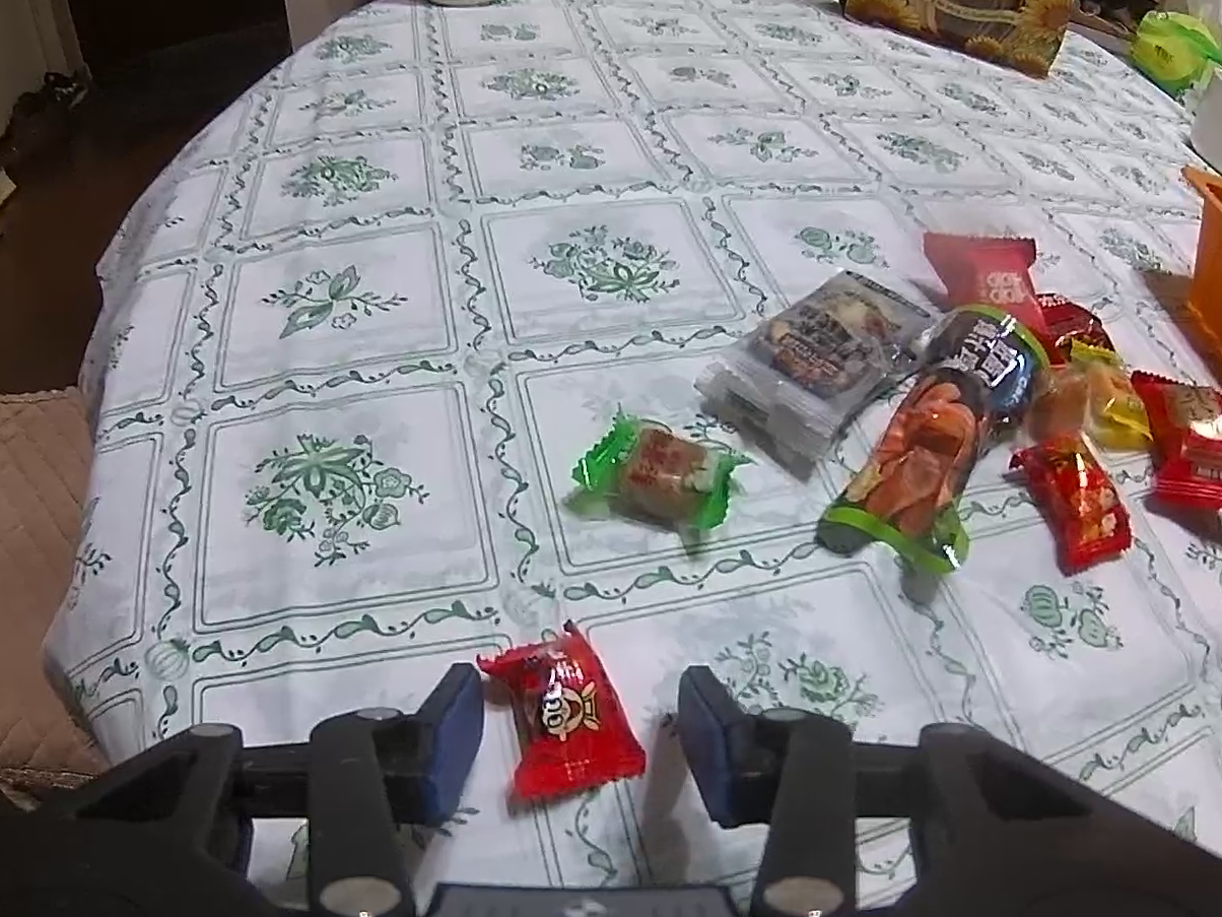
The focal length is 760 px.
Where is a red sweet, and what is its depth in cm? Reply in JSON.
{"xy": [578, 735], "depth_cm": 16.0}
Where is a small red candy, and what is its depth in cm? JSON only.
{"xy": [1079, 498], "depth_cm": 20.0}
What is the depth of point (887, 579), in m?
0.199
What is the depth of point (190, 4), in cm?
207.0
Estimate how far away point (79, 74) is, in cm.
207.8
